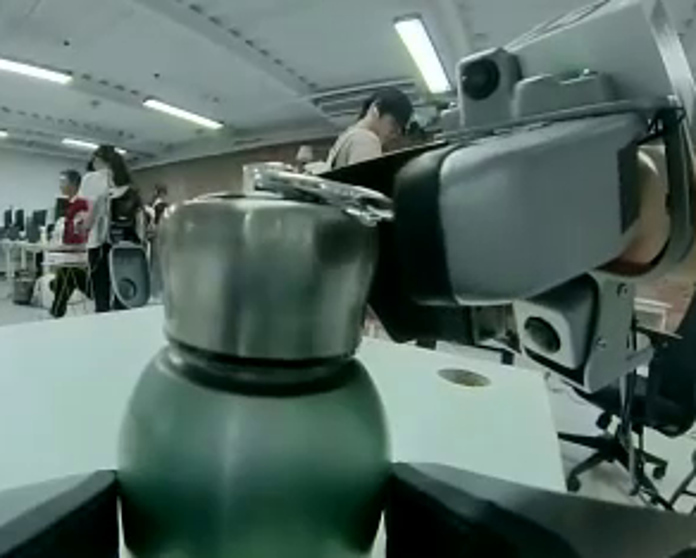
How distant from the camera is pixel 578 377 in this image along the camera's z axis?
132 mm

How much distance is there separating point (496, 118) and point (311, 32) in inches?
142.21

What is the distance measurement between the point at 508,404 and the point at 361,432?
0.30 metres

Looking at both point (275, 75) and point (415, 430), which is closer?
point (415, 430)

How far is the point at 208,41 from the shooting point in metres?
2.67

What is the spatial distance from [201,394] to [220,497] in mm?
25

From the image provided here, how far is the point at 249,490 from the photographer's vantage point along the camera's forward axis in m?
0.07

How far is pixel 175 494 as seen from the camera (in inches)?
2.77

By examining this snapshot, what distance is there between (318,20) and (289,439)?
140.43 inches

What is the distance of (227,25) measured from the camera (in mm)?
2750

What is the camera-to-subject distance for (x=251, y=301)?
2.88 inches

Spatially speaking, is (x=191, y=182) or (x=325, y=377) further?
(x=191, y=182)

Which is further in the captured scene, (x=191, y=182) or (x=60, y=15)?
(x=191, y=182)

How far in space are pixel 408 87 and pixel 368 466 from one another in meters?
4.45

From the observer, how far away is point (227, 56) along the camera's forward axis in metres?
2.97

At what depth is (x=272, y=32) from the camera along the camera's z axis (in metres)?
2.96

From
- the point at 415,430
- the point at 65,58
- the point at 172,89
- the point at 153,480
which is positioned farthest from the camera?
the point at 172,89

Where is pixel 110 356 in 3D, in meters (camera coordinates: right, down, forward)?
(-0.253, 0.085, 0.328)

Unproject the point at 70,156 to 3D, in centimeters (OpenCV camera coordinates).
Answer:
(-383.0, -185.4, 400.0)

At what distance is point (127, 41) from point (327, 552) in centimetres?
411.3

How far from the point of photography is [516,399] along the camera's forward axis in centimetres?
34.8

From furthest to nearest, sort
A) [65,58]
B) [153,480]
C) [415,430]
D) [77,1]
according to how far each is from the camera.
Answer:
[65,58], [77,1], [415,430], [153,480]

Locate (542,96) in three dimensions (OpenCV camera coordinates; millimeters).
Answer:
(71, -64, 121)
